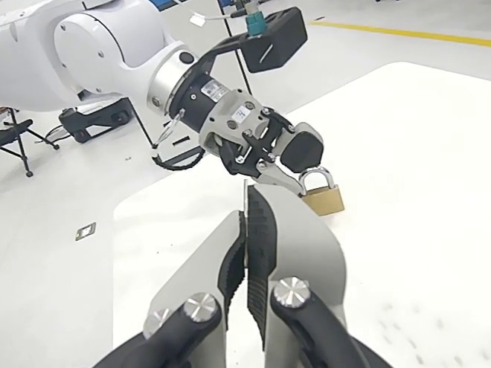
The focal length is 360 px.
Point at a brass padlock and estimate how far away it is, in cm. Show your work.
Location: (323, 201)
Endpoints: (314, 167), (326, 215)
Apparent span = √((326 - 314)² + (215 - 167)²) = 49 px
Actual span ≈ 5.4 cm
Distance from the camera = focal length × actual span / apparent span = 360 × 5.4 / 49 = 39.7 cm
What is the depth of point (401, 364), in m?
0.250
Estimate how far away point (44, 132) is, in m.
4.234
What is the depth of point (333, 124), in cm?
56.0
